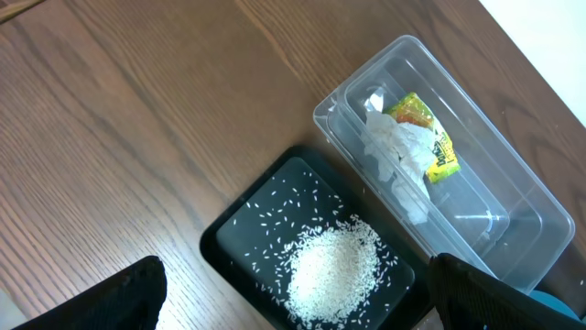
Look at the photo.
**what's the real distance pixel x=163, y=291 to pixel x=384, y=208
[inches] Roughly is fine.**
Approximately 15 inches

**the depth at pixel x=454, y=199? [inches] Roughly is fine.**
Approximately 17 inches

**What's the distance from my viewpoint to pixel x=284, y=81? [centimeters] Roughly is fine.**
Approximately 43 centimeters

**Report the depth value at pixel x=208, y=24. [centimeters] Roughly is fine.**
Approximately 42 centimeters

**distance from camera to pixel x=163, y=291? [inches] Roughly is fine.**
Approximately 4 inches

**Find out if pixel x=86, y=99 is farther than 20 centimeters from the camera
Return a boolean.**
True

